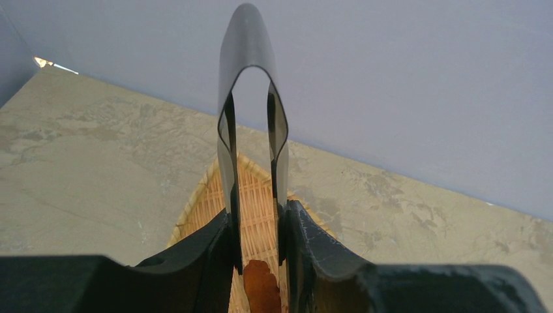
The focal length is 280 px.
Input: Give me the depth of point (490, 69). Tell me briefly.
Output: The estimated depth of point (490, 69) from the camera is 27.6 cm.
Input: Give me the depth of point (49, 98). Tell me briefly.
Output: The estimated depth of point (49, 98) from the camera is 36.1 cm.
Input: Give me the depth of point (94, 56). Tell me briefly.
Output: The estimated depth of point (94, 56) from the camera is 36.9 cm.
Input: Give me the depth of point (401, 144). Tell me briefly.
Output: The estimated depth of point (401, 144) from the camera is 38.9 cm.
Input: Give me the depth of point (353, 187). Tell me briefly.
Output: The estimated depth of point (353, 187) from the camera is 40.5 cm.
Input: Give me the depth of point (99, 66). Tell me briefly.
Output: The estimated depth of point (99, 66) from the camera is 38.2 cm.
